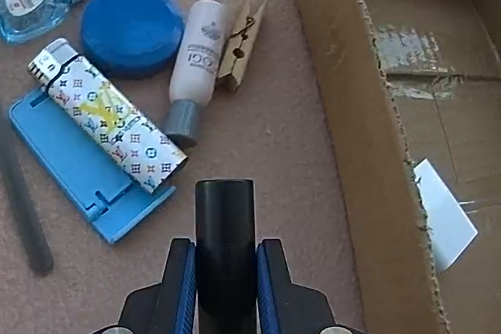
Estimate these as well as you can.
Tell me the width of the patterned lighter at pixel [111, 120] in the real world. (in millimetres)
22 mm
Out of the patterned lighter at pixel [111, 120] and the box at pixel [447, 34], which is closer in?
the patterned lighter
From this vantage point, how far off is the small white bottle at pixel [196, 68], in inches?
7.7 in
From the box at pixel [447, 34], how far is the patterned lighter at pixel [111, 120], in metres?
0.222 m
